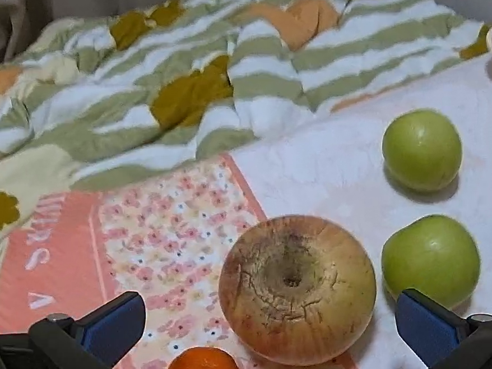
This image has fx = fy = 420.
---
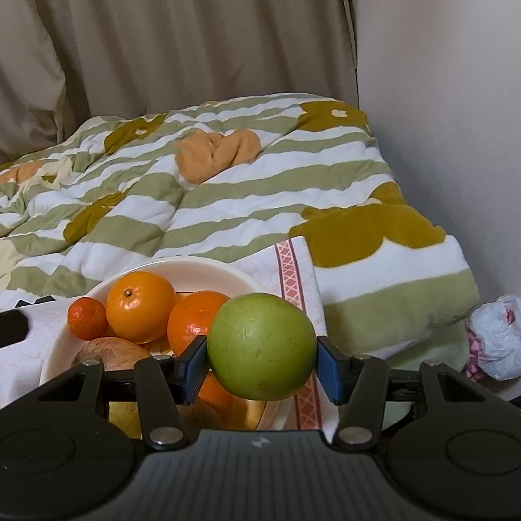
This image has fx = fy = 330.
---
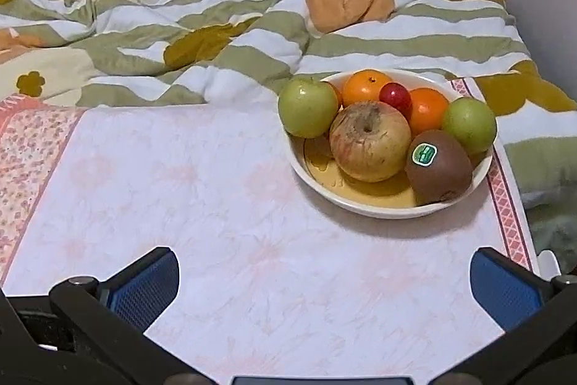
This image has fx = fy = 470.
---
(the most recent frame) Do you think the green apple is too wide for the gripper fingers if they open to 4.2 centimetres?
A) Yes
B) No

A) Yes

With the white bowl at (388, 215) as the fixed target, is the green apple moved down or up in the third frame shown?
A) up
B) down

B) down

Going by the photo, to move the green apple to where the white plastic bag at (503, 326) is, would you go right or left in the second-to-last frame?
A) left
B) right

B) right

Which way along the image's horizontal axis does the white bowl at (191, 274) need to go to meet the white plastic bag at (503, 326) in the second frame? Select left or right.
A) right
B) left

A) right

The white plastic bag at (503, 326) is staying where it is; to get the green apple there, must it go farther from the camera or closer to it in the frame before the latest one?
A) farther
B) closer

A) farther

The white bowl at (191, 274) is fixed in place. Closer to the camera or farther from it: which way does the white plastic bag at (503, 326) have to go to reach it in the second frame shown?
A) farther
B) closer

B) closer

